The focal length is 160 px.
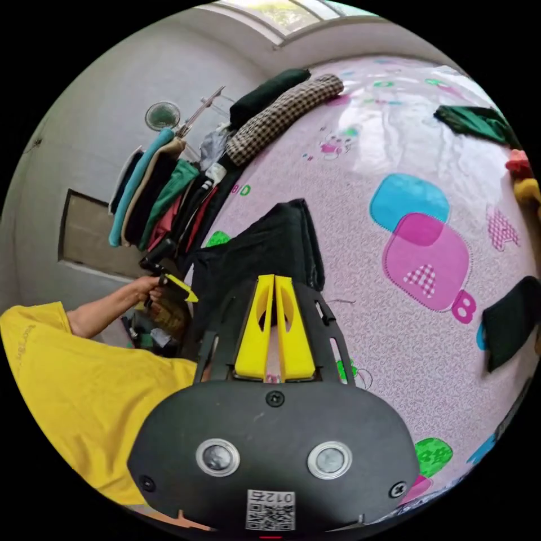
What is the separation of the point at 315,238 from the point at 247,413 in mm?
278

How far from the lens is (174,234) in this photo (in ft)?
1.83

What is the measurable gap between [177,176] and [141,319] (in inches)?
98.64

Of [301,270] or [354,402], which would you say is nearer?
[354,402]

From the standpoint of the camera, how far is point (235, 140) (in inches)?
20.49

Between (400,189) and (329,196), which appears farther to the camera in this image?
(329,196)

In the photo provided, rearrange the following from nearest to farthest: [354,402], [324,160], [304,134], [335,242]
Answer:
[354,402] → [335,242] → [324,160] → [304,134]

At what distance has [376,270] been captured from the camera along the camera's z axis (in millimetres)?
206

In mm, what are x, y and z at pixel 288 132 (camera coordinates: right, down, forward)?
(59, -520, 439)

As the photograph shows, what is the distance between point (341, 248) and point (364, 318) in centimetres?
11.9

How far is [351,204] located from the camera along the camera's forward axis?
0.25 meters

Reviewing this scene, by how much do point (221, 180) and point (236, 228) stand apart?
1.005 ft

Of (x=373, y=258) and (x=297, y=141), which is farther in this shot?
(x=297, y=141)

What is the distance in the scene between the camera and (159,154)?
38.4cm

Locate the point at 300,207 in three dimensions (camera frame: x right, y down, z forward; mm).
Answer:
(55, -132, 293)

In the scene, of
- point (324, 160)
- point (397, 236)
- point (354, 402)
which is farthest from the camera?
point (324, 160)

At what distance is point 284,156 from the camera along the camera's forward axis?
16.08 inches

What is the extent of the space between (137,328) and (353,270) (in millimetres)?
2911

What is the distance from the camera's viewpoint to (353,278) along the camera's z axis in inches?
8.93

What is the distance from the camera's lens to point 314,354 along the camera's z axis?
6.5 cm

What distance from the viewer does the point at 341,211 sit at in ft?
0.86

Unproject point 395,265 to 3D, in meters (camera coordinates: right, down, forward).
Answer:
(0.179, -0.013, 0.189)

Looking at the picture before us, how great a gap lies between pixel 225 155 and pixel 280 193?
1.515ft
